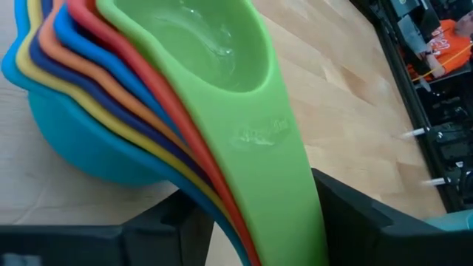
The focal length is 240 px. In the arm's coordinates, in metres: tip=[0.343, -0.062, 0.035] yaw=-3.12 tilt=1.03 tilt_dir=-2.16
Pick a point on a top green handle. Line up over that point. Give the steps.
Top green handle: pixel (299, 185)
Spot straight below the gripper: (206, 190)
Gap right in the image: about -0.015 m (measured in the arm's xy plane; from this camera angle, the point appears right of the landing spot)
Gap up in the image: about -0.012 m (measured in the arm's xy plane; from this camera angle, the point appears above the landing spot)
Image right, in the arm's axes = (cos(yaw), sin(yaw)) = (cos(-3.12), sin(-3.12)) = (-1.000, -0.022)
Image up, in the arm's axes = (-sin(yaw), cos(yaw)) = (0.022, -1.000)
Move = gap right * image right + gap up * image up = -0.015 * (-1.000, -0.022) + (-0.012) * (0.022, -1.000) = (0.015, 0.012) m
Target = tip + move = (0.343, -0.062) + (0.015, 0.012) = (0.358, -0.050) m
Length of the move = sqrt(0.015^2 + 0.012^2) = 0.019 m
Lined up before the move (within 0.02 m)? 0.019 < 0.02, so yes
